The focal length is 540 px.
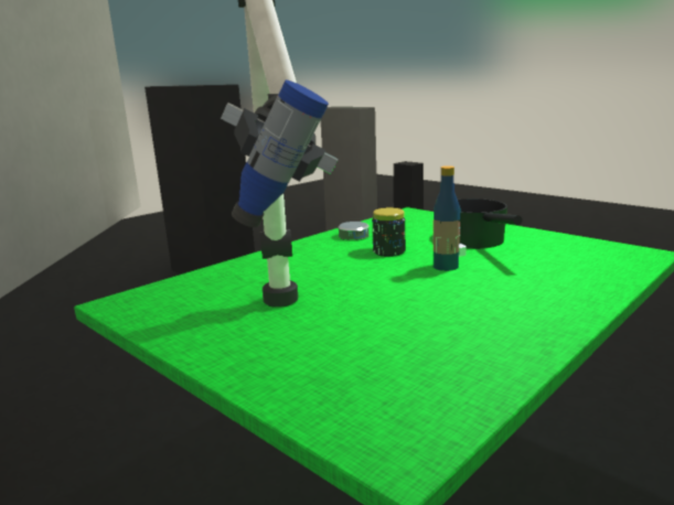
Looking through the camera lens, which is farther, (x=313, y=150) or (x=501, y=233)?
(x=501, y=233)

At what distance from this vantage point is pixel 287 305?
3.481 ft

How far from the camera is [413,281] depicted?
115.5cm

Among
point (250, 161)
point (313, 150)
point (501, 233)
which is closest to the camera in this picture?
point (250, 161)

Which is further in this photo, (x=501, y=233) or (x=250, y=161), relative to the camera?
(x=501, y=233)

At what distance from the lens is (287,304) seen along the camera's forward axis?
105.7cm

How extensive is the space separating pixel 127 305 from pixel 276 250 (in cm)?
32.8

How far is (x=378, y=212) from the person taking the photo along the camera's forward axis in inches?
52.04

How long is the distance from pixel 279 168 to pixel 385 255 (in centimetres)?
82.3

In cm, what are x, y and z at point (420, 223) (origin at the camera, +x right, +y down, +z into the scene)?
(25.4, -8.9, 162.1)

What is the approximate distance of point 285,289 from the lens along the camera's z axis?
1052 mm

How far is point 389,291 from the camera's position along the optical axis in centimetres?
110.7

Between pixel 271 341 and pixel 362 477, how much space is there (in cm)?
37.0

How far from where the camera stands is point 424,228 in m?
1.560

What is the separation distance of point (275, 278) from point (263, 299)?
0.056m

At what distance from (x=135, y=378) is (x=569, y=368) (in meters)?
2.131

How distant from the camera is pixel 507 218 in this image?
1.186 m

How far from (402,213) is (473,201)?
0.286 meters

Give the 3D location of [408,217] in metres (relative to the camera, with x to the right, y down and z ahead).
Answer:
(0.226, -0.110, 1.692)

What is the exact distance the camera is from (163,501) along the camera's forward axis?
1.741 meters

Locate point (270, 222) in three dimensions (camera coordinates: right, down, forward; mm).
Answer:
(-122, -56, 1013)

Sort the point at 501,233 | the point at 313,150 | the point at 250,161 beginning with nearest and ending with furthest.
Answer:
the point at 250,161 → the point at 313,150 → the point at 501,233
